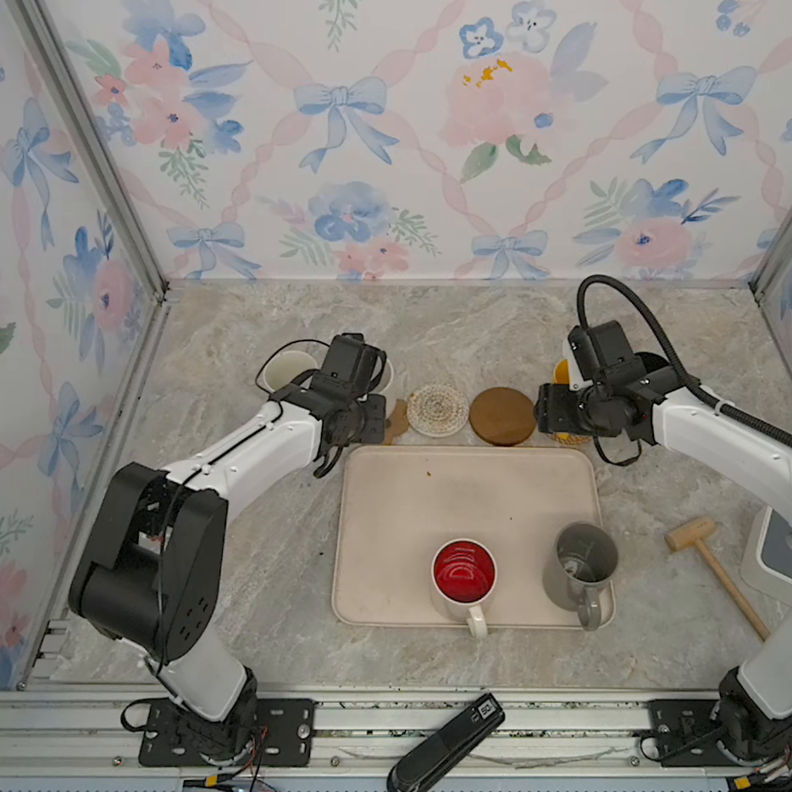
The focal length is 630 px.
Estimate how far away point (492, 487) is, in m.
0.962
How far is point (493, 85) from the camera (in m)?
0.961
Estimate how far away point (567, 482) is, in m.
0.972
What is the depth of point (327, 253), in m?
1.215
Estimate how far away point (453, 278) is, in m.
1.263
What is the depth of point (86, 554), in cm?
47.7
